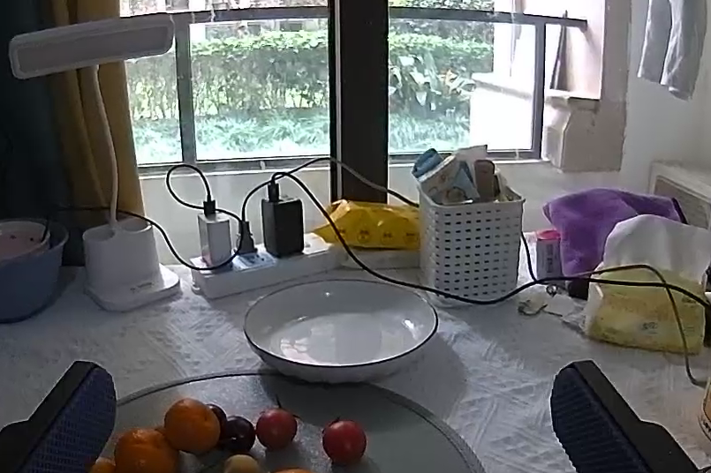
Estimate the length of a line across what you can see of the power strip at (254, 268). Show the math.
Physical size ≈ 18.3 cm
Endpoints: (193, 283), (339, 248)
Apparent size = sqrt((339 - 193)^2 + (283 - 248)^2) = 150 px
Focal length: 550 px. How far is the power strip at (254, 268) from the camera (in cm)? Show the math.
Distance = focal length * physical size / apparent size = 550 * 18.3 / 150 = 67.1 cm
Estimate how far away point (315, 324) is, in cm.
52.9
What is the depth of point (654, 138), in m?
2.12
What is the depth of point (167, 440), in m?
0.33
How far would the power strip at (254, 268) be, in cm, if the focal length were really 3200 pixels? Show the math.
Distance = focal length * physical size / apparent size = 3200 * 18.3 / 150 = 390.4 cm
